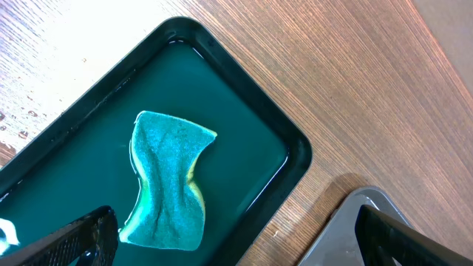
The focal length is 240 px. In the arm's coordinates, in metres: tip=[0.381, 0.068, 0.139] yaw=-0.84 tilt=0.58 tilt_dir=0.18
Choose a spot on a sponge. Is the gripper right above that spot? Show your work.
Sponge: pixel (165, 222)
Spot straight below the gripper: (191, 176)
Gap right in the picture ~ -0.021 m
Gap up in the picture ~ -0.037 m
Picture right, in the arm's axes = (cos(yaw), sin(yaw)) = (cos(-0.84), sin(-0.84)) = (0.667, -0.745)
Picture up, in the arm's axes = (-sin(yaw), cos(yaw)) = (0.745, 0.667)
Move = gap right * picture right + gap up * picture up = -0.021 * (0.667, -0.745) + (-0.037) * (0.745, 0.667) = (-0.042, -0.009) m
Goal = tip + move = (0.381, 0.068) + (-0.042, -0.009) = (0.339, 0.059) m
Distance to move = sqrt((-0.042)**2 + (-0.009)**2) = 0.043 m
Lined up (within 0.02 m)? 0.043 >= 0.02, so no
